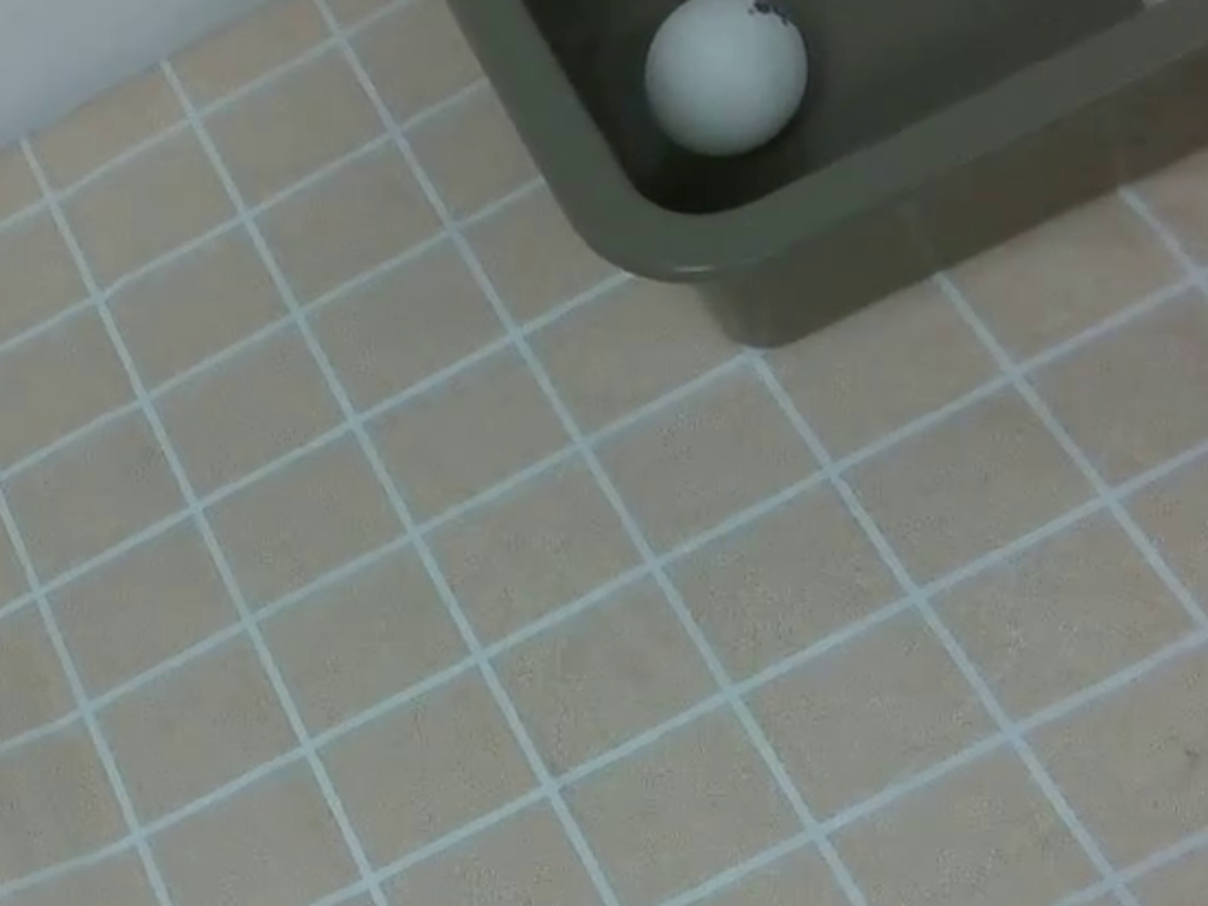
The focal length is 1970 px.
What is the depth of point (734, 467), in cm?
48.5
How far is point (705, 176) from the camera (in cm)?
51.4
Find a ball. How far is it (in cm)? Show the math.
Position in the image: (725, 68)
Opposite edges: (646, 73), (806, 73)
Apparent size = 806 − 646 = 160 px
Real size ≈ 3.9 cm
Depth = focal length × real size ÷ apparent size = 1970 × 3.9 ÷ 160 = 48.0 cm
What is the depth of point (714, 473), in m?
0.486
